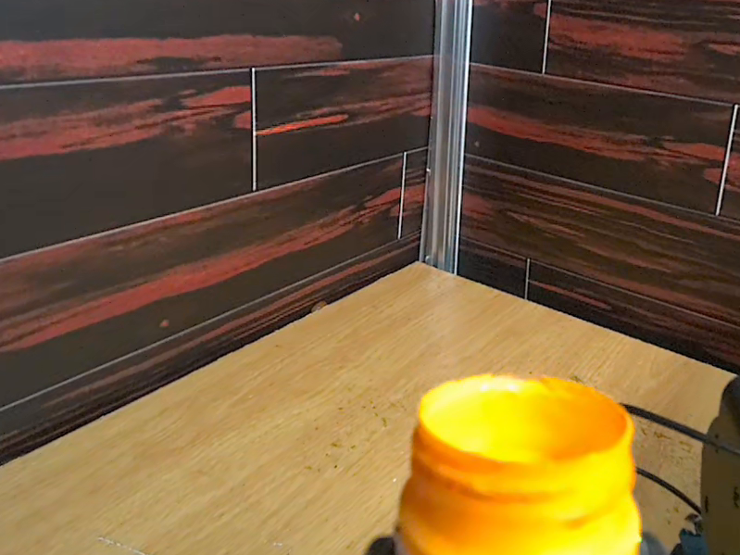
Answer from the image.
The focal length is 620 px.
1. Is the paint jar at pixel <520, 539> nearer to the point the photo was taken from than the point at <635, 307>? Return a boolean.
true
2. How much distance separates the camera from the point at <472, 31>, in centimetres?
about 73.5 centimetres
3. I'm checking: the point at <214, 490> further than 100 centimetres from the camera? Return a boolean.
false
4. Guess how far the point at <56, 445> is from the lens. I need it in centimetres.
about 55.0 centimetres
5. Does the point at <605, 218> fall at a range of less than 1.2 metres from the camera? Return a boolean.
true
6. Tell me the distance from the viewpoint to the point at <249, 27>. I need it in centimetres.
about 56.3 centimetres
